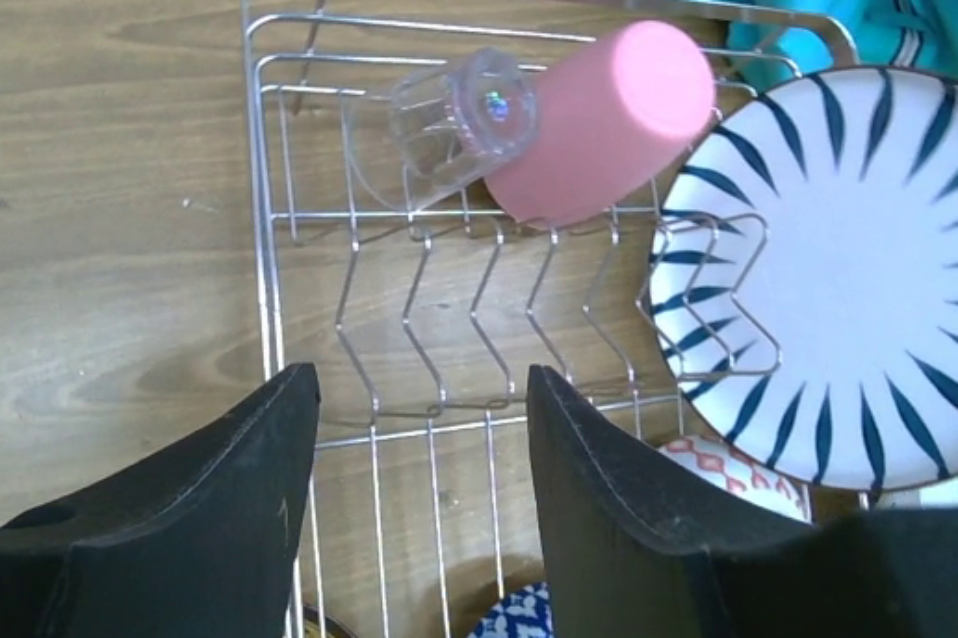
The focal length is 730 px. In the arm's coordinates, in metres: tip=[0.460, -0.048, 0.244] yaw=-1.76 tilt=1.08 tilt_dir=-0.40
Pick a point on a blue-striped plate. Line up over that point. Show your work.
Blue-striped plate: pixel (890, 178)
Spot straight below the gripper: (270, 399)
Error right in the image ≈ 0.258 m
Error up in the image ≈ 0.099 m
Image right, in the arm's axes = (cos(yaw), sin(yaw)) = (cos(-1.76), sin(-1.76)) = (-0.188, -0.982)
Image up, in the arm's axes = (-sin(yaw), cos(yaw)) = (0.982, -0.188)
Move = error right × image right + error up × image up = 0.258 × (-0.188, -0.982) + 0.099 × (0.982, -0.188) = (0.049, -0.272) m
Goal = tip + move = (0.460, -0.048) + (0.049, -0.272) = (0.509, -0.320) m
Distance to move = √(0.049² + (-0.272)²) = 0.276 m
Already lined up (within 0.02 m)? 0.276 ≥ 0.02, so no
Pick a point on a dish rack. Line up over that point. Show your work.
Dish rack: pixel (424, 312)
Spot straight below the gripper: (270, 399)
Error right in the image ≈ 0.079 m
Error up in the image ≈ 0.047 m
Image right, in the arm's axes = (cos(yaw), sin(yaw)) = (cos(-1.76), sin(-1.76)) = (-0.188, -0.982)
Image up, in the arm's axes = (-sin(yaw), cos(yaw)) = (0.982, -0.188)
Move = error right × image right + error up × image up = 0.079 × (-0.188, -0.982) + 0.047 × (0.982, -0.188) = (0.031, -0.086) m
Goal = tip + move = (0.460, -0.048) + (0.031, -0.086) = (0.491, -0.134) m
Distance to move = √(0.031² + (-0.086)²) = 0.091 m
Already lined up (within 0.02 m)? 0.091 ≥ 0.02, so no
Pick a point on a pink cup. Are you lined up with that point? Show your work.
Pink cup: pixel (626, 102)
Spot straight below the gripper: (270, 399)
Error right in the image ≈ 0.117 m
Error up in the image ≈ 0.116 m
Image right, in the arm's axes = (cos(yaw), sin(yaw)) = (cos(-1.76), sin(-1.76)) = (-0.188, -0.982)
Image up, in the arm's axes = (-sin(yaw), cos(yaw)) = (0.982, -0.188)
Move = error right × image right + error up × image up = 0.117 × (-0.188, -0.982) + 0.116 × (0.982, -0.188) = (0.092, -0.137) m
Goal = tip + move = (0.460, -0.048) + (0.092, -0.137) = (0.552, -0.185) m
Distance to move = √(0.092² + (-0.137)²) = 0.165 m
Lined up (within 0.02 m)? 0.165 ≥ 0.02, so no
